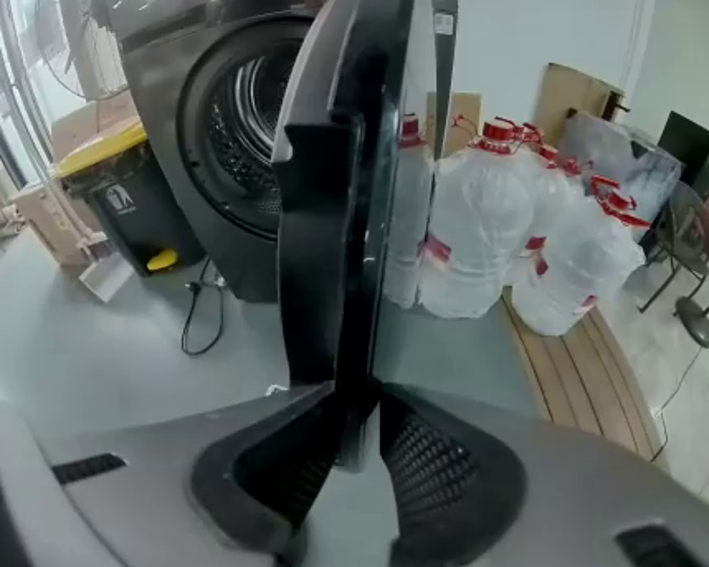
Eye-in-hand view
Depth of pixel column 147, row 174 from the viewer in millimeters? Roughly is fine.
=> about 613 mm
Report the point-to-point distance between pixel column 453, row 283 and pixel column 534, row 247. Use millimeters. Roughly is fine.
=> about 383 mm
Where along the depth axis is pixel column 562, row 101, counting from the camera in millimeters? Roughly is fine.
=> about 899 mm
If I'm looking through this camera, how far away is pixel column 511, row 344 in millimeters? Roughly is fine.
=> about 683 mm
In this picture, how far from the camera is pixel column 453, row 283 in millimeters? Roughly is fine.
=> about 650 mm
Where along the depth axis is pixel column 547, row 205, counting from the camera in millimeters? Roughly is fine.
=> about 650 mm
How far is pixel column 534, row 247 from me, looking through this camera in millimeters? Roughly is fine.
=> about 743 mm
